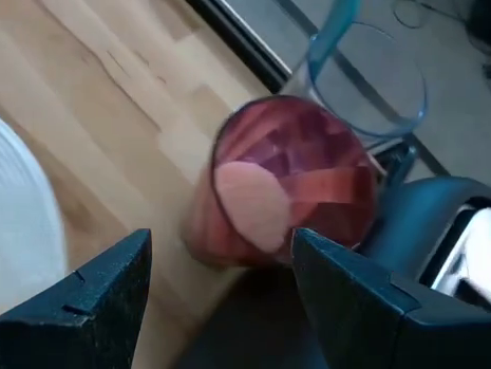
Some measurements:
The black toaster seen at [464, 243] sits 0.12 meters from the gripper's fingertips.
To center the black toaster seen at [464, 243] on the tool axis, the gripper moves 0.11 meters to the right and 0.02 meters down.
